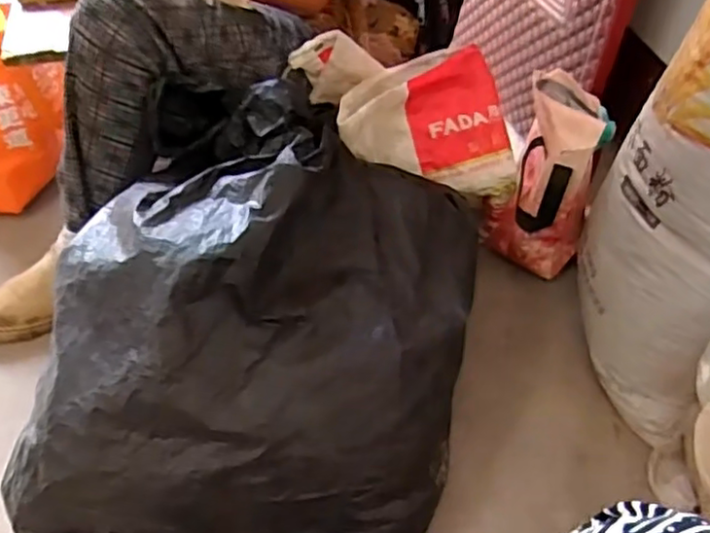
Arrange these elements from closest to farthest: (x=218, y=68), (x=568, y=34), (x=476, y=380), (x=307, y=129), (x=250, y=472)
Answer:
(x=250, y=472) < (x=307, y=129) < (x=218, y=68) < (x=476, y=380) < (x=568, y=34)

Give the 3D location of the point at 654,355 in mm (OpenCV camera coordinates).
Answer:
(375, 112, 828)

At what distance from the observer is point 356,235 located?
30.14 inches

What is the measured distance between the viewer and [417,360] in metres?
0.670

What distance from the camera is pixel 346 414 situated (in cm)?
63.4

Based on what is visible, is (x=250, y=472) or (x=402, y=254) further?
(x=402, y=254)

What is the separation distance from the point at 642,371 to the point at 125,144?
0.725m

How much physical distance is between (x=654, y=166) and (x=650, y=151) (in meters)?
0.019

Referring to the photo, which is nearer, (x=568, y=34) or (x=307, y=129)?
(x=307, y=129)

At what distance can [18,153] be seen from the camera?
1107 mm

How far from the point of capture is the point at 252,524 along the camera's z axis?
2.029 feet

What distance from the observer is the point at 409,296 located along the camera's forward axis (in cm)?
74.1

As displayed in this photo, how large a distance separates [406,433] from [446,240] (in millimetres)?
261

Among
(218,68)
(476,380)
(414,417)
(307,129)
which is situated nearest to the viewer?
(414,417)

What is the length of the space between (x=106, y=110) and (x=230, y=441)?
452 millimetres

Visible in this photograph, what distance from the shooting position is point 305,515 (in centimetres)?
62.3

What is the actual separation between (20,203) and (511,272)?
2.773ft

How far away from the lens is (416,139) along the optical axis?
0.932m

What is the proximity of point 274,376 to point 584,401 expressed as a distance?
1.621 ft

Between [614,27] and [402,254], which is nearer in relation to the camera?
[402,254]

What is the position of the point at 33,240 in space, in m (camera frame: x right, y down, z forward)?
(-0.564, -0.045, 1.158)

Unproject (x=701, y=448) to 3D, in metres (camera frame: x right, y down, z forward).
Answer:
(0.307, 0.161, 0.584)

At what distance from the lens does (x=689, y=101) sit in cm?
67.3
